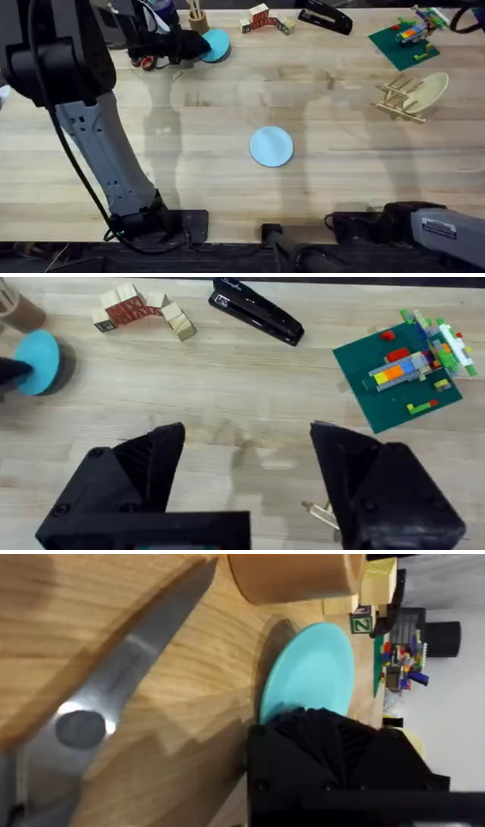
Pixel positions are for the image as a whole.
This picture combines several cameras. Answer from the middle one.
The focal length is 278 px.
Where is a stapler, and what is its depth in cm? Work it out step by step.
Position in the image: (258, 311)
Edge pixels: (249, 324), (262, 296)
Span in the image = sqrt((262 - 249)**2 + (324 - 296)**2) = 31 px
True span ~ 5.6 cm
Depth = focal length * true span / span in the image = 278 * 5.6 / 31 = 50.2 cm
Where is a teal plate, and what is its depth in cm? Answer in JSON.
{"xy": [38, 363], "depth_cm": 48.7}
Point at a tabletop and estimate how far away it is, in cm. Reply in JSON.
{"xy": [226, 390], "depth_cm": 47.9}
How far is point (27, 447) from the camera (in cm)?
47.1
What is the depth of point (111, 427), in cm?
47.3
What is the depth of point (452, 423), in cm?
44.9
